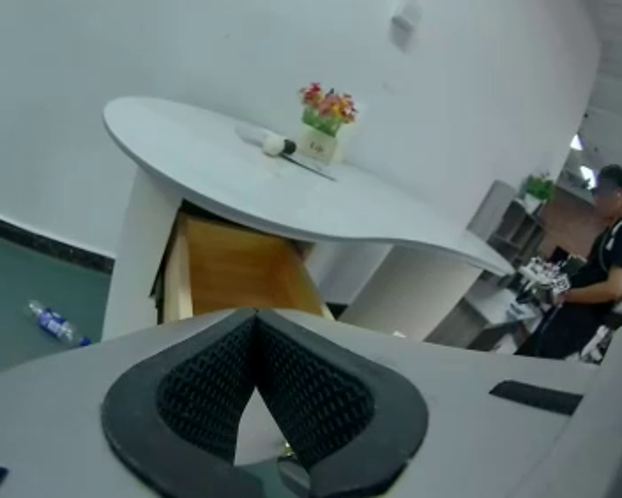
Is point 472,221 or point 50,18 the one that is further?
point 472,221

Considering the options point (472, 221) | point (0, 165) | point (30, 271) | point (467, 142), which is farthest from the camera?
point (472, 221)

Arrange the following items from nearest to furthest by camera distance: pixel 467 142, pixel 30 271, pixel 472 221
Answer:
pixel 30 271, pixel 467 142, pixel 472 221

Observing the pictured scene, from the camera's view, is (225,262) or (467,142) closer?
(225,262)

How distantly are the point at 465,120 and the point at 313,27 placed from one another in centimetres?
79.2

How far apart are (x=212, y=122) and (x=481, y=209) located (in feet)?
4.735

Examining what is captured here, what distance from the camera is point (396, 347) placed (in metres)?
0.094

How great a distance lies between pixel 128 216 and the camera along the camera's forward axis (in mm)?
393

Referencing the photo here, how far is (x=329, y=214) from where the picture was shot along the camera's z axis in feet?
1.187

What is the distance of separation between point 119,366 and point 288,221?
0.741ft

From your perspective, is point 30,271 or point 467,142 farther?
point 467,142

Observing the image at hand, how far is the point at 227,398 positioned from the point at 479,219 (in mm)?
1617

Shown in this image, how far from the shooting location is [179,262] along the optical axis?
325mm

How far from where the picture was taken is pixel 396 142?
3.191ft

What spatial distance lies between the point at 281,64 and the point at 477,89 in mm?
891

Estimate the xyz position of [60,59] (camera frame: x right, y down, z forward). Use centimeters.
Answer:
(-68.6, -50.1, 40.6)

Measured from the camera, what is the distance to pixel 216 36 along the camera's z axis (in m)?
0.548

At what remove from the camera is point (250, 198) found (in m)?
0.275

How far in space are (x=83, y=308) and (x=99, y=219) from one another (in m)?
0.319

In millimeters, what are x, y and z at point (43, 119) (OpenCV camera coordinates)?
(-793, -349, 479)

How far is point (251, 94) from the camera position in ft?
2.251

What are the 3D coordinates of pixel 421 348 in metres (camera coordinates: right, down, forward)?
(0.037, 0.034, 0.092)

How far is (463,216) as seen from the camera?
1386mm
